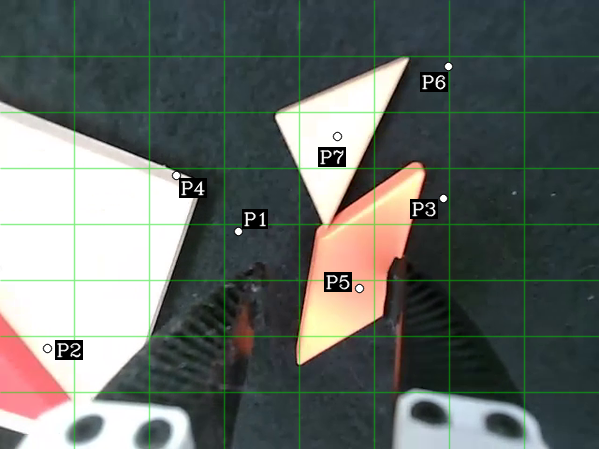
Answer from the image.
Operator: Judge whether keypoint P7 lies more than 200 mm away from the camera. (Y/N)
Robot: N.
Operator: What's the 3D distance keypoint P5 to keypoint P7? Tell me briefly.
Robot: It comes to 50 mm.
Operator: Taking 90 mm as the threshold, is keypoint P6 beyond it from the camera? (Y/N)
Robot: Y.
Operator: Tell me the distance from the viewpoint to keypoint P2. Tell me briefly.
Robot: 150 mm.
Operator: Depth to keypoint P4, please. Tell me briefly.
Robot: About 126 mm from the camera.
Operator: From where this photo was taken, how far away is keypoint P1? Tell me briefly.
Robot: Estimated at 134 mm.
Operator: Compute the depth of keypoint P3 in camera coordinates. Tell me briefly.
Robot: Somewhere near 131 mm.
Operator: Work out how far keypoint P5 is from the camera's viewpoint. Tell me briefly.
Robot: It's about 136 mm away.
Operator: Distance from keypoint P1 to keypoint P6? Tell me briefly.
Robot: approx 77 mm
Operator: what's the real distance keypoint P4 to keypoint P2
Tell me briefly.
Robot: 82 mm or so.
